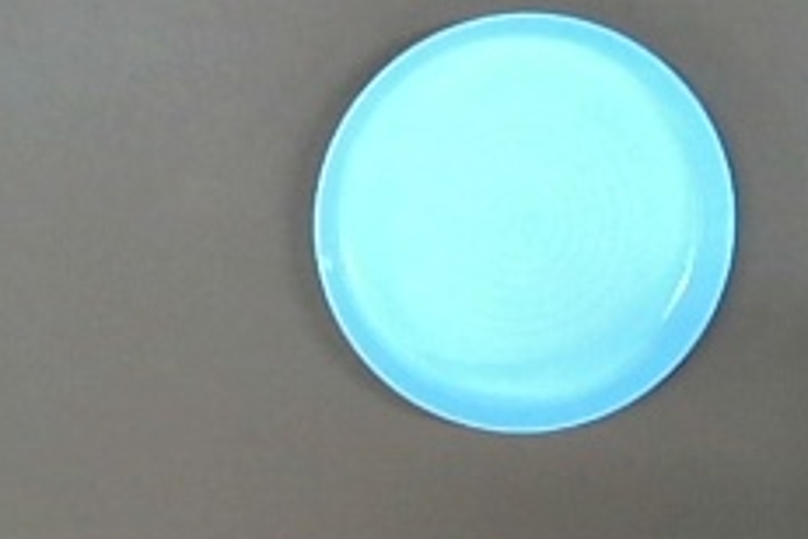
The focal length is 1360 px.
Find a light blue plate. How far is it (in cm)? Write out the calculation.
Pixel: (529, 183)
Edge pixels: (376, 372), (672, 75)
Size in pixels = sqrt((672 - 376)**2 + (372 - 75)**2) = 419 px
Physical size ~ 18.6 cm
Distance = focal length * physical size / size in pixels = 1360 * 18.6 / 419 = 60.4 cm
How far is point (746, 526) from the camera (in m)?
0.638
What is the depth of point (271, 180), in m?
0.618
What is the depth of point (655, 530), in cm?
63.9
